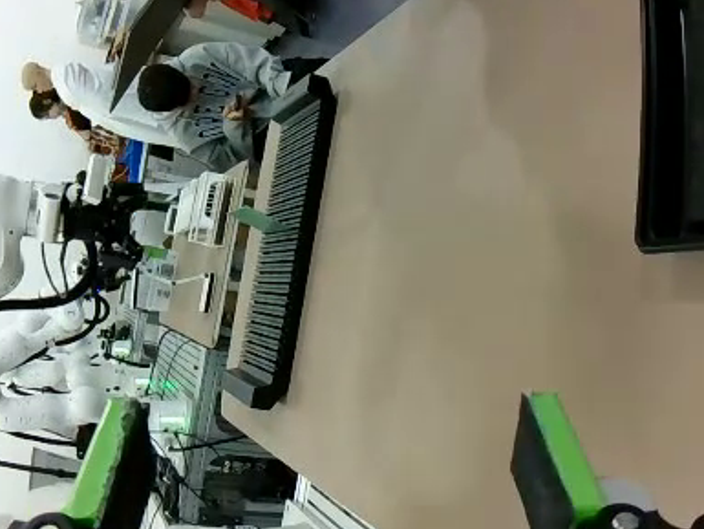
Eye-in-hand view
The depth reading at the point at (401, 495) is 0.584 meters.
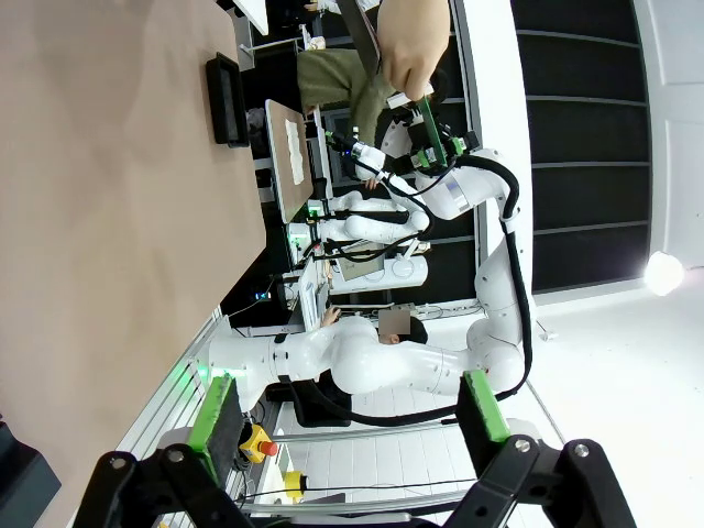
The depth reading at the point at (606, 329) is 4.206 meters.
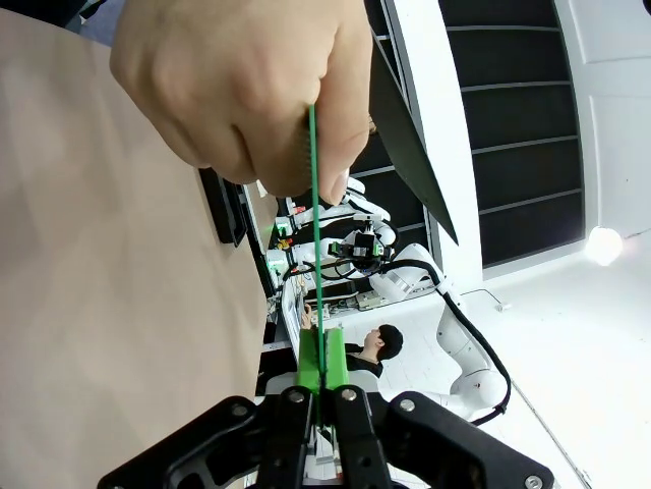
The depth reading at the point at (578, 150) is 4.856 meters.
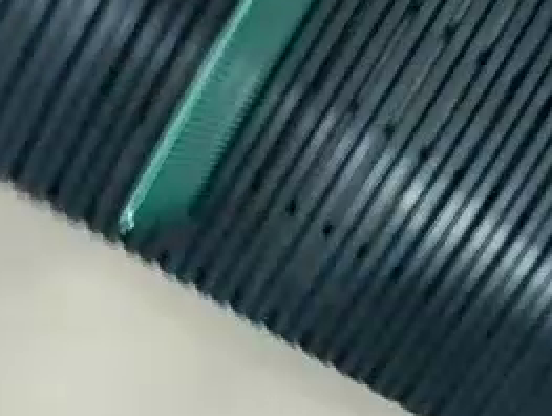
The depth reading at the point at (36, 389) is 0.298 meters.
